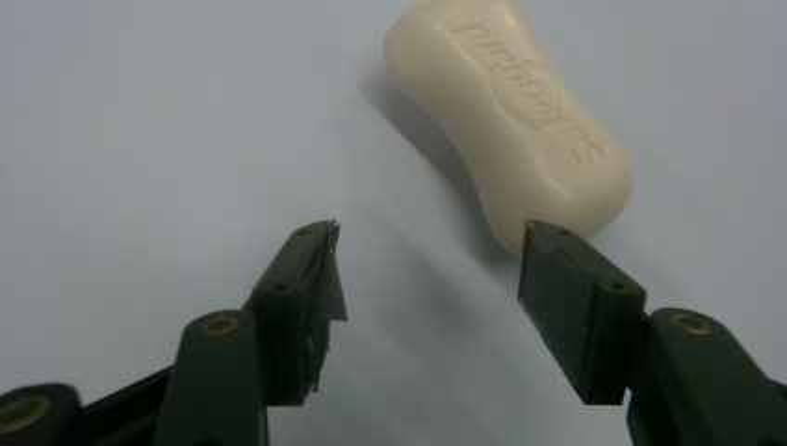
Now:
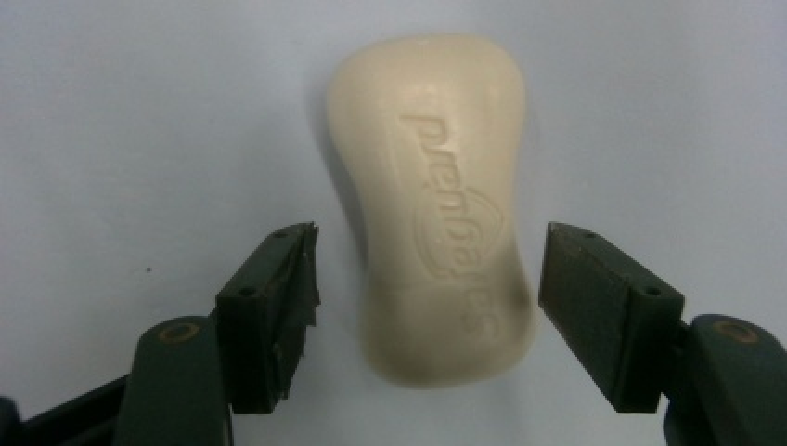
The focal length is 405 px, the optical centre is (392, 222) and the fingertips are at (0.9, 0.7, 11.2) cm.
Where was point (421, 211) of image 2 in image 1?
[499, 86]
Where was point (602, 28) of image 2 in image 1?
out of view
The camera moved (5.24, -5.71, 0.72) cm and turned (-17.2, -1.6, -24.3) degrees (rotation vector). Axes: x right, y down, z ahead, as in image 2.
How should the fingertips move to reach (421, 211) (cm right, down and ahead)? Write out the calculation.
Match in image 1: (499, 86)
Lens distortion: small
Corrected for the turn = (499, 86) rotated by (17.2, 1.6, 24.3) degrees = (609, 5)
Disparity in y = 5 − 211 = -206 px
Pixels from centre = 5 − 222 = -217 px
Depth = (focal length × move down − pixels from centre × move ahead) ÷ disparity = (405 × (-5.71) − (-217) × 0.72) ÷ (-206) = (-2312.55 − (-156.24)) ÷ (-206) = -2156.31 ÷ (-206) = 10.5 cm
Right of the camera = (x − centre x) × depth ÷ focal length = (421 − 392) × 10.5 ÷ 405 = 0.8 cm
Down from the camera = (y − centre y) × depth ÷ focal length = (211 − 222) × 10.5 ÷ 405 = -0.3 cm
Offset = (right, down, depth) − fingertips = (0.8, -0.3, 10.5) − (0.9, 0.7, 11.2) = (-0.1, -1.0, -0.7) cm
Is that point where the fingertips would close? maybe
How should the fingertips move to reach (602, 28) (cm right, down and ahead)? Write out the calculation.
Match in image 1: out of view, so can't triangulate
Depth by eye ≈ 13.1 cm
Right of the camera = (x − centre x) × depth ÷ focal length = (602 − 392) × 13.1 ÷ 405 = 6.8 cm
Down from the camera = (y − centre y) × depth ÷ focal length = (28 − 222) × 13.1 ÷ 405 = -6.3 cm
Offset = (right, down, depth) − fingertips = (6.8, -6.3, 13.1) − (0.9, 0.7, 11.2) = (5.9, -7.0, 1.9) cm
Is that point where the fingertips would close? no
